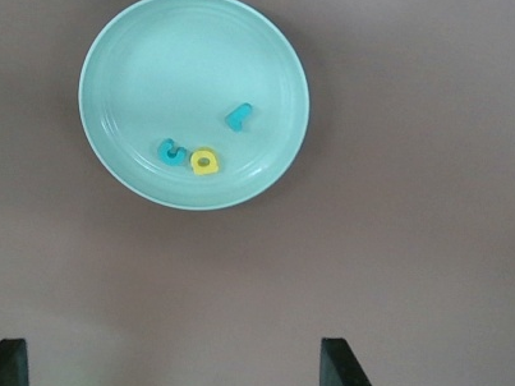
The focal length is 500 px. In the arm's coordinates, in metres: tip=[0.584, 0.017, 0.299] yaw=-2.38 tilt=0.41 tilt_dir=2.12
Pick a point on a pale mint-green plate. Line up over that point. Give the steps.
Pale mint-green plate: pixel (179, 59)
Spot straight below the gripper: (223, 72)
Gap right in the image ≈ -0.038 m
Gap up in the image ≈ 0.012 m
Image right, in the arm's axes = (cos(yaw), sin(yaw)) = (cos(-2.38), sin(-2.38)) = (-0.724, -0.690)
Image up, in the arm's axes = (-sin(yaw), cos(yaw)) = (0.690, -0.724)
Move = gap right · image right + gap up · image up = -0.038 · (-0.724, -0.690) + 0.012 · (0.690, -0.724) = (0.036, 0.018) m
Goal = tip + move = (0.584, 0.017) + (0.036, 0.018) = (0.620, 0.035) m
Distance to move = √(0.036² + 0.018²) = 0.040 m
Lined up to begin with (within 0.02 m)? 0.040 ≥ 0.02, so no
